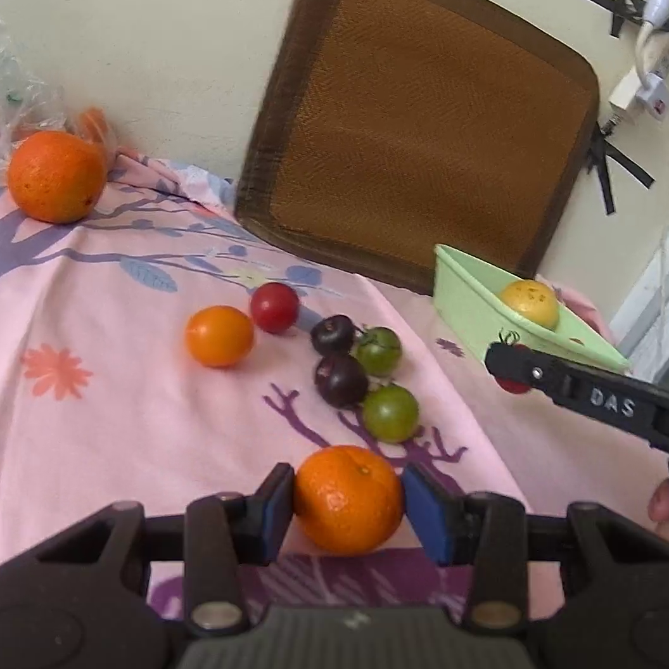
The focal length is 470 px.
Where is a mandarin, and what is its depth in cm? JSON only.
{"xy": [348, 498], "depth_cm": 13.5}
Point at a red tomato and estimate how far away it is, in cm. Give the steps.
Location: (274, 306)
Edges: (268, 332), (279, 282)
Apparent span = √((279 − 268)² + (332 − 282)²) = 51 px
Actual span ≈ 2.9 cm
Distance from the camera = focal length × actual span / apparent span = 470 × 2.9 / 51 = 26.7 cm
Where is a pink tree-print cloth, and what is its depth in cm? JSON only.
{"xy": [28, 402], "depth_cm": 14.8}
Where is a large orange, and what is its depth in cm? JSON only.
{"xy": [55, 175], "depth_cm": 23.5}
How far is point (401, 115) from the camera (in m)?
0.434
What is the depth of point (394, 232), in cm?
50.4
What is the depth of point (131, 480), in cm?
14.8
